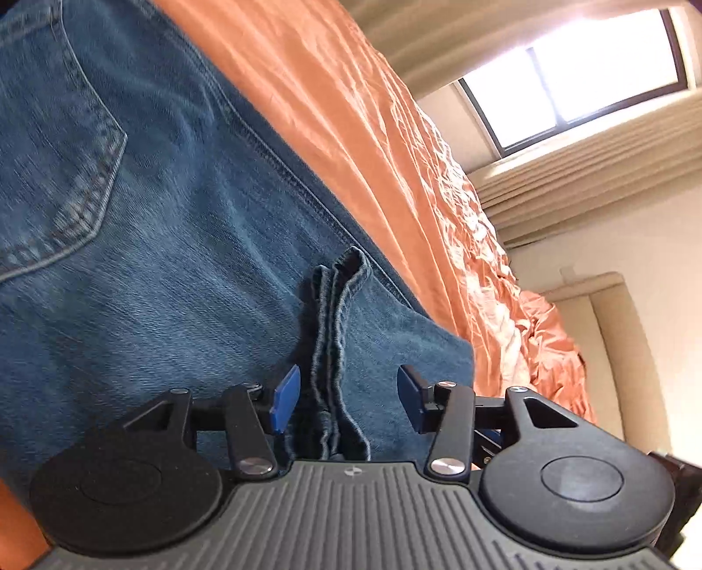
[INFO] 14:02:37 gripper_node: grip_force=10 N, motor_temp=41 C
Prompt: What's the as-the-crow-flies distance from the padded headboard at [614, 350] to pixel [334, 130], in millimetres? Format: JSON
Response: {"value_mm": 1659}

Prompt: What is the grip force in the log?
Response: 10 N

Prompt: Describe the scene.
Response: A pair of blue jeans is laid out on a bed with a shiny orange cover, with a black gripper with blue-tipped fingers in the foreground. Behind the bed are a beige padded headboard, a pale wall and a bright window with beige curtains. The view is tilted.

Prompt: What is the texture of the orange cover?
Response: It is shiny and wrinkled, like satin.

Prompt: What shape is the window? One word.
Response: Rectangular

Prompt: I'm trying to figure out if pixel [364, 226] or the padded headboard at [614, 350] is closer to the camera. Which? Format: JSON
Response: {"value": "pixel [364, 226]"}

